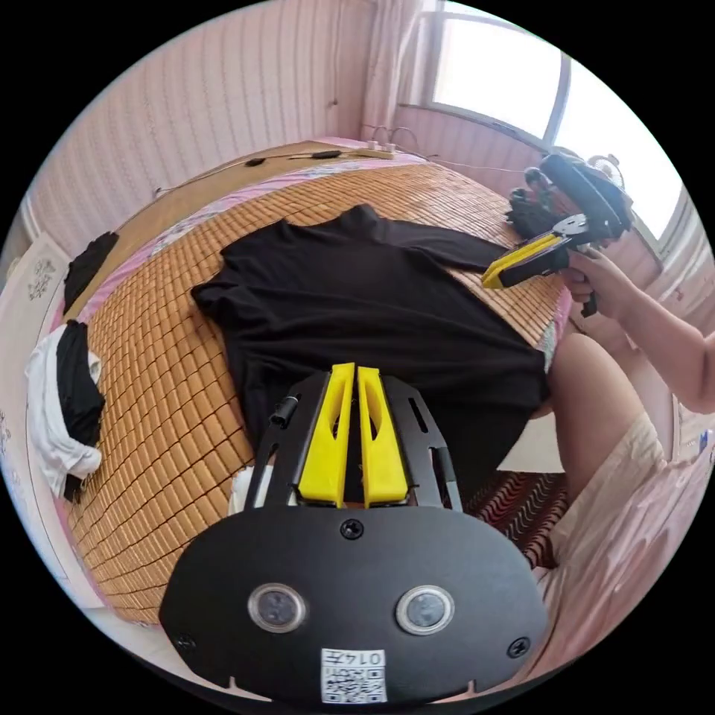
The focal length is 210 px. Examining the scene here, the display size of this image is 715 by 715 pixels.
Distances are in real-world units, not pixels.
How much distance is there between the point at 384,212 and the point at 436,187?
0.394 metres

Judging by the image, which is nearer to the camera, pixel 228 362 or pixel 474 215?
pixel 228 362

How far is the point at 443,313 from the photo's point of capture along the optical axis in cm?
32.6

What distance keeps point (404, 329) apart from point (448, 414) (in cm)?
13.9

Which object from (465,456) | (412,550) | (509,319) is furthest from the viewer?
(509,319)

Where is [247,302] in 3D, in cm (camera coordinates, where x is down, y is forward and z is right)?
(-10.4, 31.1, -18.9)

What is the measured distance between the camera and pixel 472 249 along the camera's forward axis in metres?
0.424

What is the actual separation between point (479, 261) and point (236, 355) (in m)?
0.529

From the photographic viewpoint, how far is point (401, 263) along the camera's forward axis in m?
0.366

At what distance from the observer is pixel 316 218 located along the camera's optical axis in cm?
44.8

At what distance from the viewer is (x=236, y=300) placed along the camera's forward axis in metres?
0.303

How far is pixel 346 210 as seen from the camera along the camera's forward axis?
1.553 ft

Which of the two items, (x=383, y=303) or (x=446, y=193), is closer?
(x=383, y=303)

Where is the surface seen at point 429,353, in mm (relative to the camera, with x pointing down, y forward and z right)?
(-18, 296, 100)

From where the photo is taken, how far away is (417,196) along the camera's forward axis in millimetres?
550

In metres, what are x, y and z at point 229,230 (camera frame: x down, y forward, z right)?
(-0.364, 0.430, -0.354)

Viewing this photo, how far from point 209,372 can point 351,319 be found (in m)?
0.233

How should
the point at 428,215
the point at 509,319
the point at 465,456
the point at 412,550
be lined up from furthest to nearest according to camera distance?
the point at 428,215 > the point at 509,319 > the point at 465,456 > the point at 412,550

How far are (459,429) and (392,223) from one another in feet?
1.548

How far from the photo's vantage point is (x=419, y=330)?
30.9 centimetres

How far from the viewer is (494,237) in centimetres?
47.6

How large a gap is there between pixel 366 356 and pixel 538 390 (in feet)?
1.015

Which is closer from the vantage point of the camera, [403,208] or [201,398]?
[201,398]
